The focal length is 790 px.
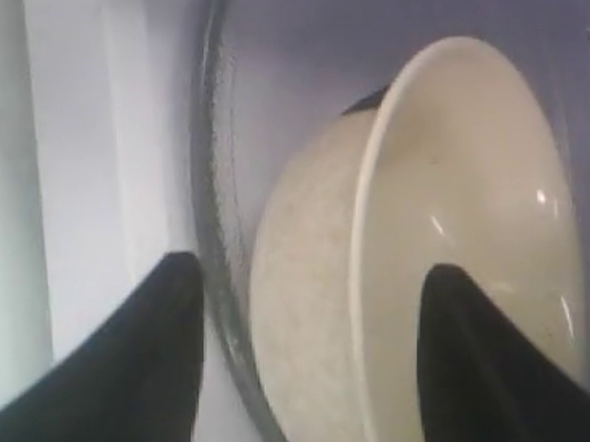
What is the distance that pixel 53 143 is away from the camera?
0.590 feet

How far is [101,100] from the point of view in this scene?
17.7cm

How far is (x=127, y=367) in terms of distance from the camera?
89mm

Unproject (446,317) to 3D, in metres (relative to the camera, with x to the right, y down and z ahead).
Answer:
(0.020, 0.012, 0.104)

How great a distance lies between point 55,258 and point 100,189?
0.060 ft

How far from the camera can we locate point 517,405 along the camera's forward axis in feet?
0.270

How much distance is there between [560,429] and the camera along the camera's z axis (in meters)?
0.078

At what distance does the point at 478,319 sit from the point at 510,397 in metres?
0.019

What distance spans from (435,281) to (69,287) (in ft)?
0.304

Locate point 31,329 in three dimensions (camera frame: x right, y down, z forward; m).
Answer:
(-0.073, 0.029, 0.229)

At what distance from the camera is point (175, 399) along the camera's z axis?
3.34 inches

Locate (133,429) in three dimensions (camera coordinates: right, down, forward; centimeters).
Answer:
(-1.6, 2.0, 8.3)

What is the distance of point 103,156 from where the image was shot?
17.5 centimetres

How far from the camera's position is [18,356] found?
0.739ft

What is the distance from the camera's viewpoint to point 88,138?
0.176m
